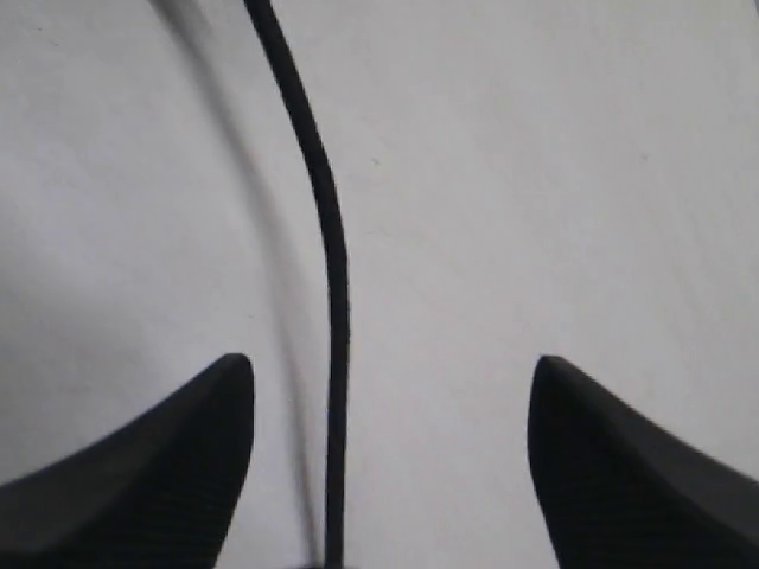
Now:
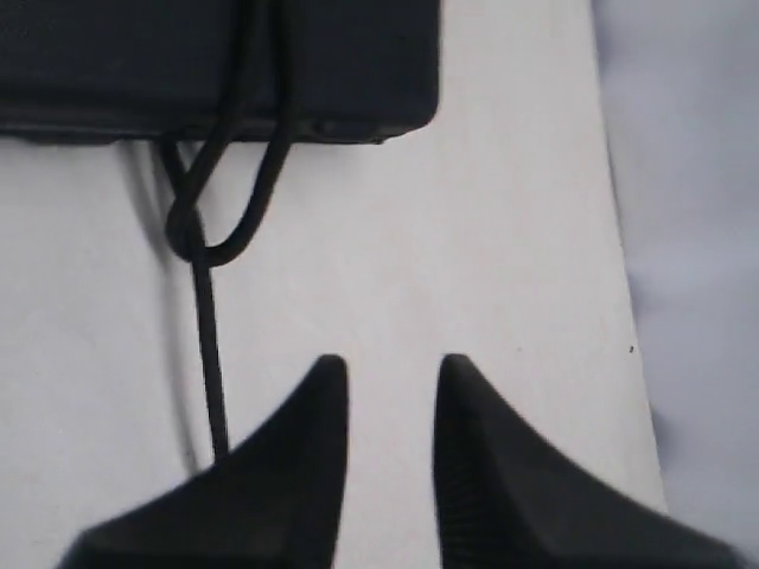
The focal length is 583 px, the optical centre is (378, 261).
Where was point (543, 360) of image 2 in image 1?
[677, 170]
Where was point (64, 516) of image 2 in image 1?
[93, 354]
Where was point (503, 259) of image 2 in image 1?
[609, 37]
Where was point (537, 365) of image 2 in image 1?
[669, 176]
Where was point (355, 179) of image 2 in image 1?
out of view
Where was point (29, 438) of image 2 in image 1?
[25, 262]
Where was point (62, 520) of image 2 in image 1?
[91, 359]
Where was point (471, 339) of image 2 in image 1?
[577, 143]
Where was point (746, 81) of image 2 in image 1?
out of view
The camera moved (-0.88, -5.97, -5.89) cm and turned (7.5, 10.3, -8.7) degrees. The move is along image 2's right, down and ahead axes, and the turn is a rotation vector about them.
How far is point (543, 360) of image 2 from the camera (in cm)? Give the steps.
Match in image 1: (677, 170)
Lens distortion: small
With the camera's turn undone = (677, 170) rotated by (-7.5, -10.3, 8.7) degrees = (557, 286)
Shift in y = 286 − 360 = -74 px
Pixels from centre = 286 − 261 = 25 px
Depth = (focal length × move down − pixels from centre × move ahead) ÷ shift = (583 × (-5.97) − 25 × (-5.89)) ÷ (-74) = (-3480.51 − (-147.25)) ÷ (-74) = -3333.26 ÷ (-74) = 45.0 cm
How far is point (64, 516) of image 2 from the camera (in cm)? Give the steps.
Match in image 1: (93, 354)
Lens distortion: small
With the camera's turn undone = (93, 354) rotated by (-7.5, -10.3, 8.7) degrees = (-81, 390)
Shift in x = -81 − 64 = -145 px
Pixels from centre = -81 − 378 = -459 px
Depth = (focal length × move right − pixels from centre × move ahead) ÷ shift = (583 × (-0.88) − (-459) × (-5.89)) ÷ (-145) = (-513.04 − 2703.51) ÷ (-145) = -3216.55 ÷ (-145) = 22.2 cm
